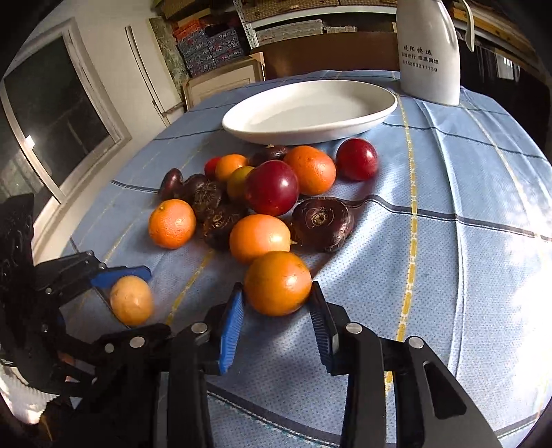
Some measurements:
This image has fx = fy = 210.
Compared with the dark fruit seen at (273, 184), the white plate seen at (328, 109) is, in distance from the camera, farther.
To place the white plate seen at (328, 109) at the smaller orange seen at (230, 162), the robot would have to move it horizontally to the left in the image.
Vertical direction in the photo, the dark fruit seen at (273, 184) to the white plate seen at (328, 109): up.
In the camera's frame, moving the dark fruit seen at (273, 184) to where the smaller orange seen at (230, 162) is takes 0.042 meters to the left, 0.037 meters up and 0.057 meters forward.
